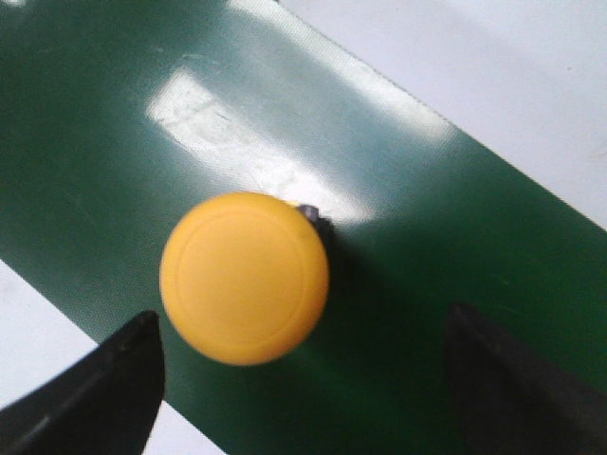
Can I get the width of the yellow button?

Around 4 cm across.

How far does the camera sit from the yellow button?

I'd estimate 11 cm.

